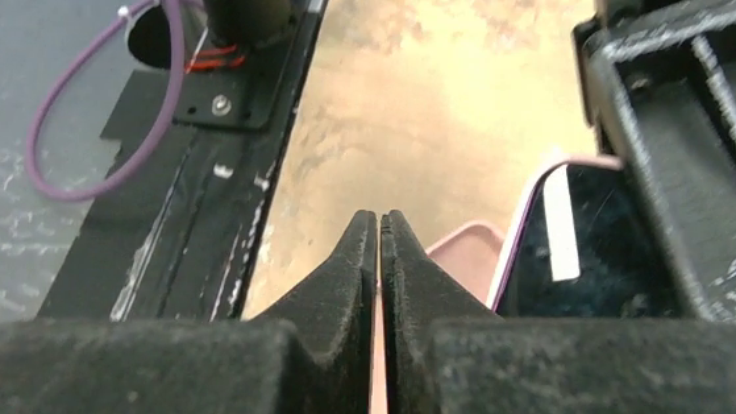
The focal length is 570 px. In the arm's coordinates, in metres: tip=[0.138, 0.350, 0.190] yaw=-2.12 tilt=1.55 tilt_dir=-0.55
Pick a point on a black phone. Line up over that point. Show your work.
Black phone: pixel (585, 270)
Spot straight below the gripper: (397, 405)
Offset right in the image ≈ 0.050 m
Offset up in the image ≈ -0.015 m, after correcting for the viewing angle (in raw pixels, the point is above the landing spot)
Image right, in the arm's axes = (cos(yaw), sin(yaw)) = (cos(-2.12), sin(-2.12)) = (-0.522, -0.853)
Image up, in the arm's axes = (-sin(yaw), cos(yaw)) = (0.853, -0.522)
Move = offset right × image right + offset up × image up = 0.050 × (-0.522, -0.853) + (-0.015) × (0.853, -0.522) = (-0.039, -0.035) m
Target = tip + move = (0.138, 0.350) + (-0.039, -0.035) = (0.099, 0.315) m
Length of the move = √((-0.039)² + (-0.035)²) = 0.052 m
Lined up to begin with (within 0.02 m)? 0.052 ≥ 0.02, so no
